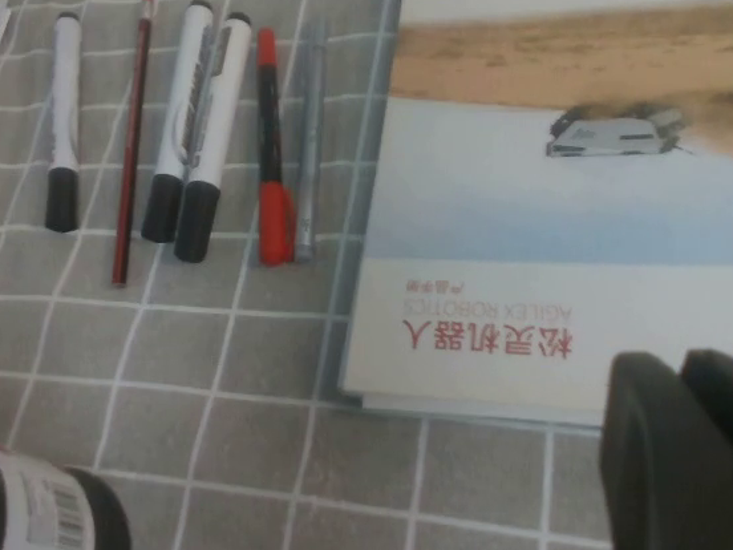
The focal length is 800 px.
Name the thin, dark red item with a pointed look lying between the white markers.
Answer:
A pencil
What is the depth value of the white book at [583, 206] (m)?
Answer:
Approximately 0.321 metres.
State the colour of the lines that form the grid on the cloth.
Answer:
The grid lines on the cloth are white.
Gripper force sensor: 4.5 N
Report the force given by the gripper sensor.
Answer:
The gripper force sensor reads 4.5 N.
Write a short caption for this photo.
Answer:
Pens and a booklet on checkered cloth
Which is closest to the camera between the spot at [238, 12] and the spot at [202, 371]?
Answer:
The spot at [202, 371].
